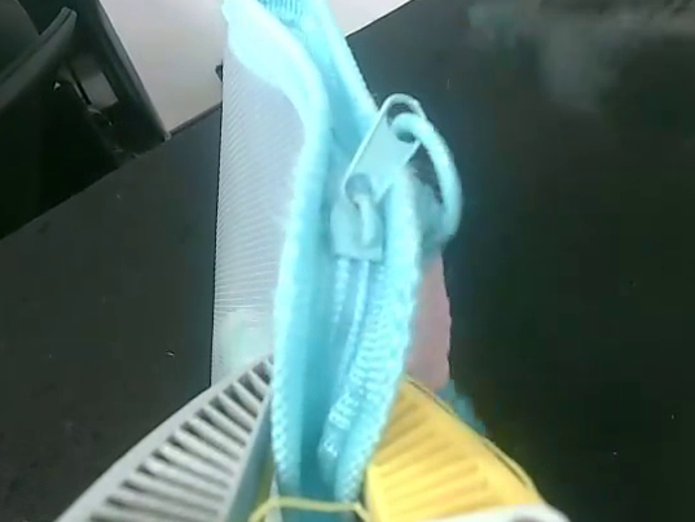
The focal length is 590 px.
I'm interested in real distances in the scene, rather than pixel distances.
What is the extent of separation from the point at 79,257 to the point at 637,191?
323 mm

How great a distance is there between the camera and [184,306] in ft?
1.058

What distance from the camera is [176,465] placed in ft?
0.288

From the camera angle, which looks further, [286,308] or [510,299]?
[510,299]

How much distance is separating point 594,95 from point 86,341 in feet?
1.070

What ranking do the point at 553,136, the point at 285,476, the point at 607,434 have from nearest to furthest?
the point at 285,476, the point at 607,434, the point at 553,136

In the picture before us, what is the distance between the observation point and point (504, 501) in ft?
0.265

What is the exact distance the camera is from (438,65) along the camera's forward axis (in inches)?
15.95

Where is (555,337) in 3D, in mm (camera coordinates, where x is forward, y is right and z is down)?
(263, 93, 34)

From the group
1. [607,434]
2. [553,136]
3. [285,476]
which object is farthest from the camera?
[553,136]

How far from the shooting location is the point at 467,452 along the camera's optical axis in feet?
0.299

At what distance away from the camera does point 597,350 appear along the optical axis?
0.838ft

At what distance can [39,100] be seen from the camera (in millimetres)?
498

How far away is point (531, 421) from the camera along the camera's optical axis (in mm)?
243

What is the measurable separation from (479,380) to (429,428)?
0.170 meters

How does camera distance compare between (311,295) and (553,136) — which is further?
(553,136)

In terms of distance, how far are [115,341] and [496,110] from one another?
26.0cm

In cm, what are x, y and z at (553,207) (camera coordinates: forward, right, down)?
(30.8, 10.8, -2.8)

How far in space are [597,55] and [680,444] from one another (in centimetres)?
25.3

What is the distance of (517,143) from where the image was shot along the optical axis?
0.343 m

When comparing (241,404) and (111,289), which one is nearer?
(241,404)

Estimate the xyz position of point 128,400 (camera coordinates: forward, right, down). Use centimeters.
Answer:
(29.3, -10.7, 6.8)

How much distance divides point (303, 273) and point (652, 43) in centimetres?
36.3
